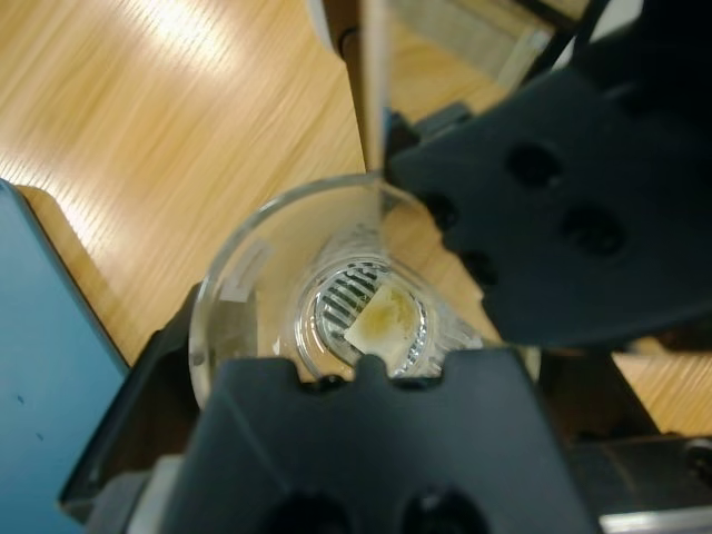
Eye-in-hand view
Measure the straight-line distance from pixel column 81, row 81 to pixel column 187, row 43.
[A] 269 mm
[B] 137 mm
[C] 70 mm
[C] 70 mm

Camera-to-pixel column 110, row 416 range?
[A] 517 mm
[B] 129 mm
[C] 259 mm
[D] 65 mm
[D] 65 mm

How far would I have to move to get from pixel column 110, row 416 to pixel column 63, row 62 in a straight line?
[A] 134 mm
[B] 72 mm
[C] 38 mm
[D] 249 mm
[D] 249 mm

